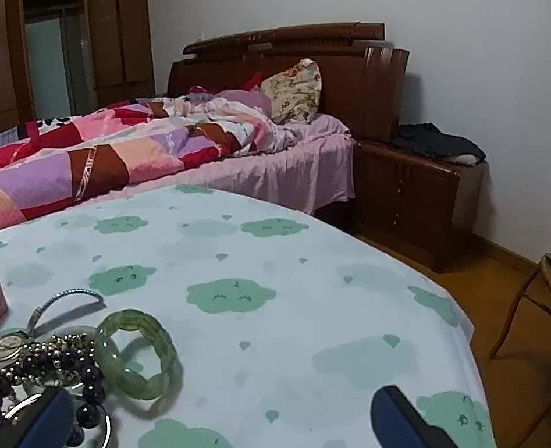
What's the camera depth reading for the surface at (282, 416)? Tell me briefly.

Roughly 168mm.

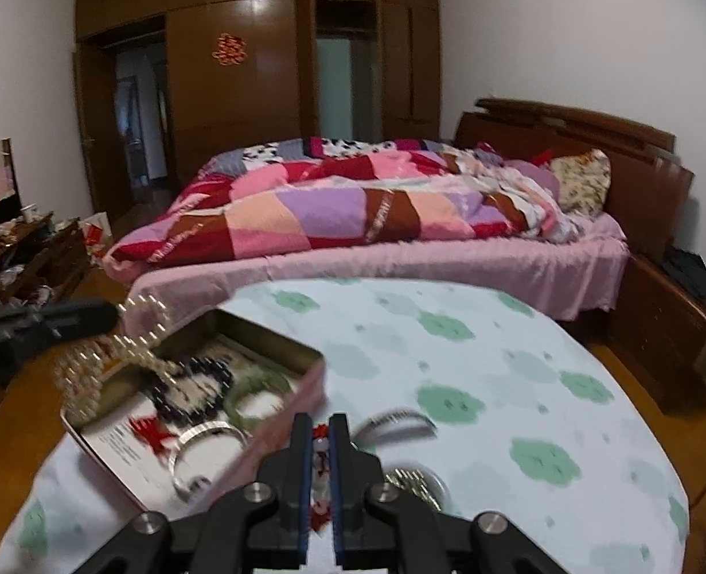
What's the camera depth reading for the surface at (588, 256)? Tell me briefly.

Roughly 1134mm.

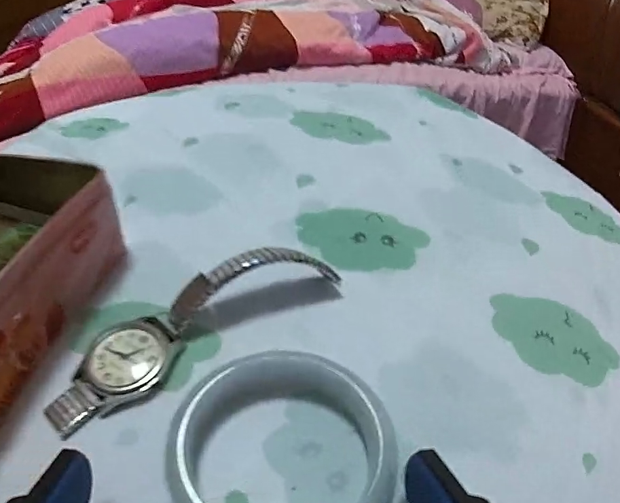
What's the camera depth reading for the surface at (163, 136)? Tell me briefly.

Roughly 273mm.

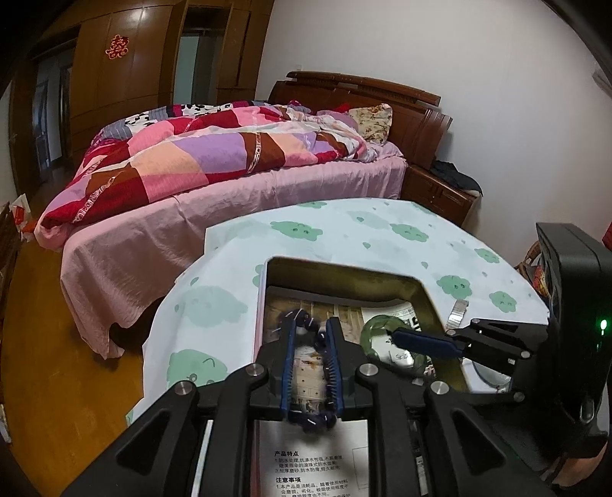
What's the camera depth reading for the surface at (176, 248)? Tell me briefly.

Roughly 617mm.

